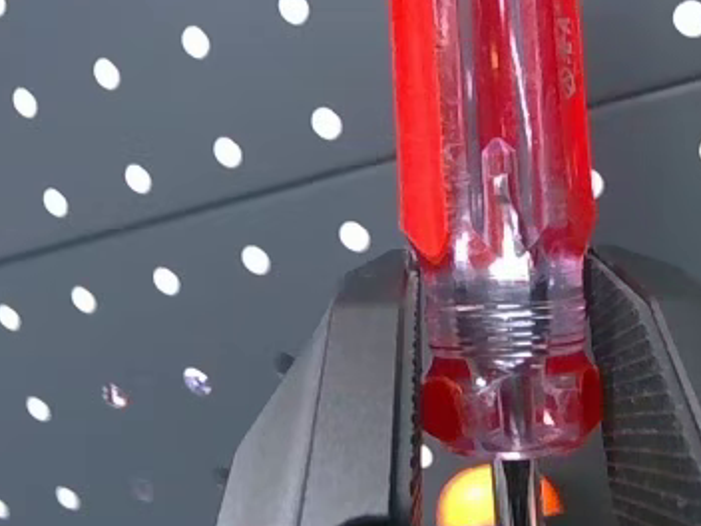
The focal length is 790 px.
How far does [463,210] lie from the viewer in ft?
0.295

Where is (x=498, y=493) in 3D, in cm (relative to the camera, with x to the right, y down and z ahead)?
(1.8, 2.8, 9.7)

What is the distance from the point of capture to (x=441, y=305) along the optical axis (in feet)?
0.304

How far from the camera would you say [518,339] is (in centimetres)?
8.9

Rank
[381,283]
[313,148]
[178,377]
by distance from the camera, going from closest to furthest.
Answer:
[381,283] < [313,148] < [178,377]

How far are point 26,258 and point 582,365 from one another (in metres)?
0.145

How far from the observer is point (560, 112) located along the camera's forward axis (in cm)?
8.8

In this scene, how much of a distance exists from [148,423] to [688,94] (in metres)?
0.136

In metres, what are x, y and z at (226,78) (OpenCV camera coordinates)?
(-0.025, -0.038, 0.163)

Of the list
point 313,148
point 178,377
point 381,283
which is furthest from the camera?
point 178,377

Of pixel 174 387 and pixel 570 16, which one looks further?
pixel 174 387

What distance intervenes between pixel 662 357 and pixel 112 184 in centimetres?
13.8

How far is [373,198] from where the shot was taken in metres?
0.157

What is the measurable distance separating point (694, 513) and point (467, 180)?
0.142 ft

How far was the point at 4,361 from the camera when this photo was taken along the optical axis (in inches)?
7.89

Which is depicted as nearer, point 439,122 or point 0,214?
point 439,122

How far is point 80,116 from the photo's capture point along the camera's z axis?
0.584 ft

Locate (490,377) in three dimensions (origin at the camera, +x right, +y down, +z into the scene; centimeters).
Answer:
(1.6, 1.3, 9.0)

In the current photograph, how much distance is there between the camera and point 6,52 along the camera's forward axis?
18.2 cm

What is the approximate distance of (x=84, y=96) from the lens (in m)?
0.177

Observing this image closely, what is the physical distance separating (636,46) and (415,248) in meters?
0.069

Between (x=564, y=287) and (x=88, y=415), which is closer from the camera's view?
(x=564, y=287)
